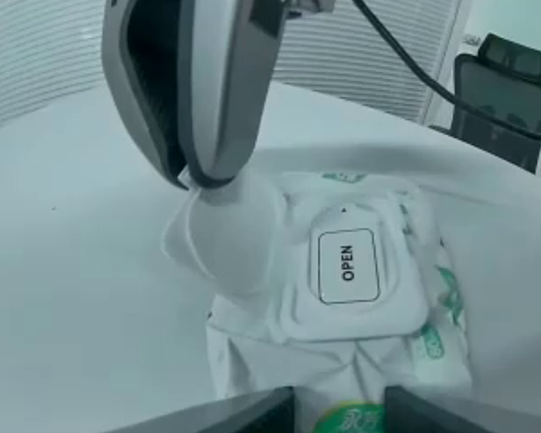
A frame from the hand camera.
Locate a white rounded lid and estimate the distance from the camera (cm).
351,265, 12.2 centimeters
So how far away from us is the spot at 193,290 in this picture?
17.4 centimeters.
